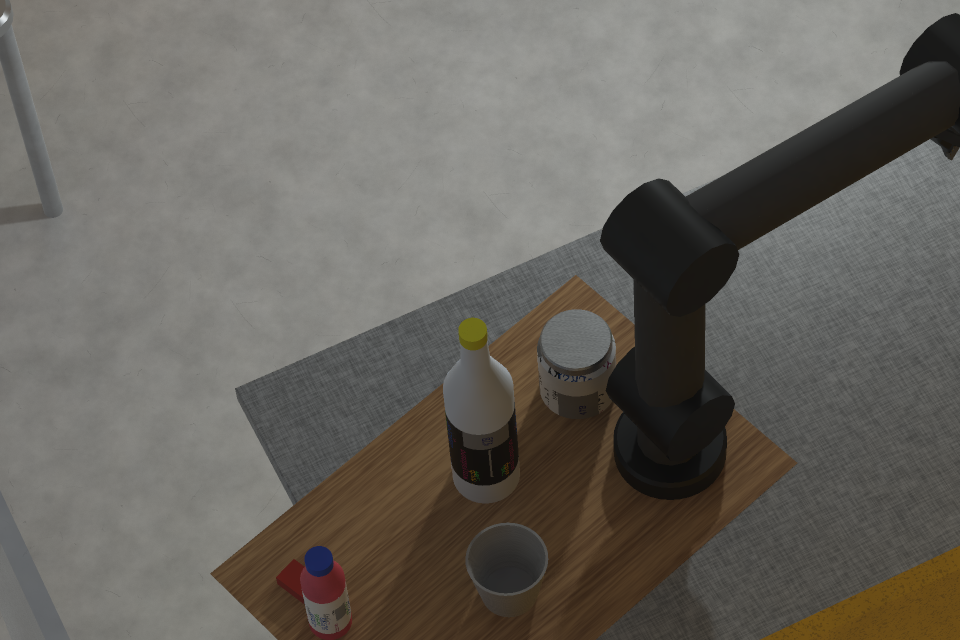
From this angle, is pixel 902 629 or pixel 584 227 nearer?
pixel 902 629

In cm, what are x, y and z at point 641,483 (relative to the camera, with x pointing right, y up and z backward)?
(17.9, -18.1, -348.6)

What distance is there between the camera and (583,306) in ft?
11.968

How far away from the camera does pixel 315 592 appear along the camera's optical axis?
10.967 feet

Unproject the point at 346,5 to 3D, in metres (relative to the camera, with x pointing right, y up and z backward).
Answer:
(-0.200, 0.471, -4.705)

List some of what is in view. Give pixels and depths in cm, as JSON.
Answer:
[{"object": "bottle", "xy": [481, 420], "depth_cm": 336.1}]

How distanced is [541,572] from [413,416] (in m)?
0.277

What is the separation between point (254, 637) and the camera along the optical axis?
4.137 metres

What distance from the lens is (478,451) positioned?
11.207 ft

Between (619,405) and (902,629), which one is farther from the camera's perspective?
(619,405)

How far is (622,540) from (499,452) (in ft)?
0.578

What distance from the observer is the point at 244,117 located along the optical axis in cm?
460.1

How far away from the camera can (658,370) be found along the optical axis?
332.4cm

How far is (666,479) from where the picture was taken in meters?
3.477

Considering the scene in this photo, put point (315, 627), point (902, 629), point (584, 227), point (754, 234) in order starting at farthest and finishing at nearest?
point (584, 227)
point (315, 627)
point (754, 234)
point (902, 629)

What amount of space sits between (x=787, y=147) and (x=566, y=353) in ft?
1.291

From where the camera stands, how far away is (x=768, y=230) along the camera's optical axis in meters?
3.227

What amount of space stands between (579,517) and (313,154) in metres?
1.209
